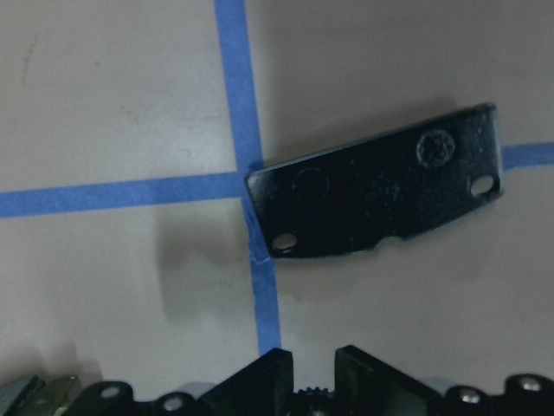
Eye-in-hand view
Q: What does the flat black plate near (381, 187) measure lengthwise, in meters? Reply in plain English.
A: Along its longest axis, the flat black plate near (381, 187) measures 0.089 m.
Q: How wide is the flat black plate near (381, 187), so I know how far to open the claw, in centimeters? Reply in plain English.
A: The breadth of the flat black plate near (381, 187) is about 3.8 cm.
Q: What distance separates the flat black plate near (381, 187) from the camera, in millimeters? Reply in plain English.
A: Measured from the camera, the flat black plate near (381, 187) is 143 mm away.
